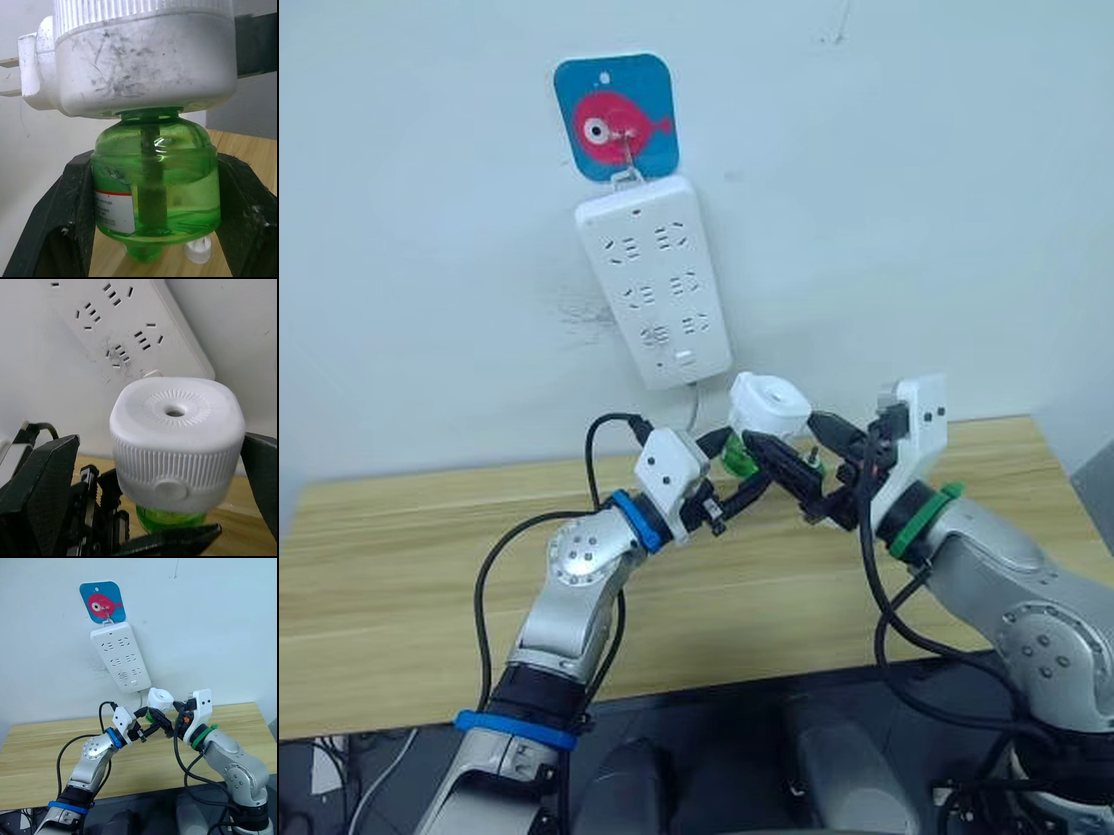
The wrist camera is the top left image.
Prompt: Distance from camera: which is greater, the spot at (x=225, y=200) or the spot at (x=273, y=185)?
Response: spot at (x=273, y=185)

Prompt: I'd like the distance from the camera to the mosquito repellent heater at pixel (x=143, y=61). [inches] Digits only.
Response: 2.2

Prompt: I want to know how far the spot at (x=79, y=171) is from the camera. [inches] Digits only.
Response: 3.0

